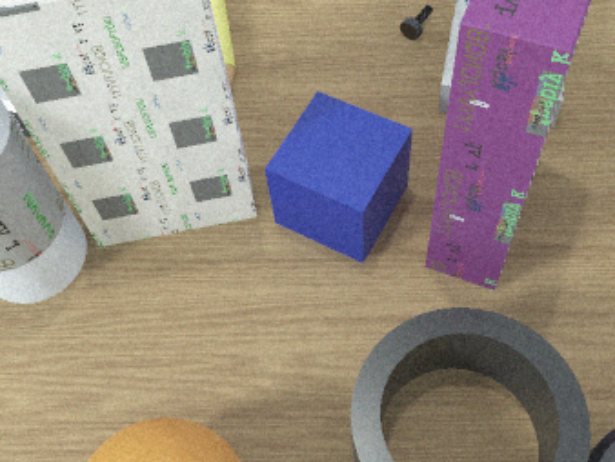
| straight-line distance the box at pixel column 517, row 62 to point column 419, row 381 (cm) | 18.7 |
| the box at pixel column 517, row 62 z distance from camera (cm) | 27.7 |
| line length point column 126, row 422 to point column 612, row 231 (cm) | 27.7 |
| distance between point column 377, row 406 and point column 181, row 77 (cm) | 16.7 |
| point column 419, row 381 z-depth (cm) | 40.8 |
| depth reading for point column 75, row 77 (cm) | 33.3 |
